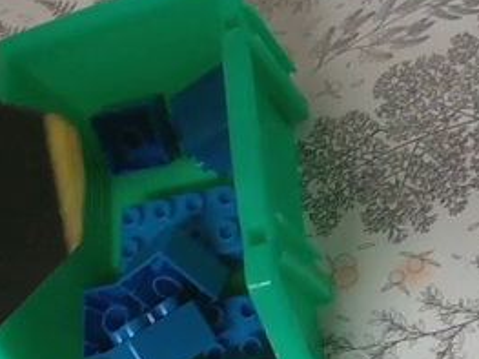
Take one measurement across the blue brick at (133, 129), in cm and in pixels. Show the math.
Real size ≈ 3.0 cm
Endpoints: (126, 107), (146, 167)
Size in the image = √((146 − 126)² + (167 − 107)²) = 63 px
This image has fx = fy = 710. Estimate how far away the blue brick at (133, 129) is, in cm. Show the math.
Distance = focal length × real size ÷ size in the image = 710 × 3.0 ÷ 63 = 33.8 cm
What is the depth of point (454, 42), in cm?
32.1
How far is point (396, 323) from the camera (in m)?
0.289
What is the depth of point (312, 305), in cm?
27.8
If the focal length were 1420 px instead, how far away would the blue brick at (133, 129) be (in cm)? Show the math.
Distance = focal length × real size ÷ size in the image = 1420 × 3.0 ÷ 63 = 67.6 cm
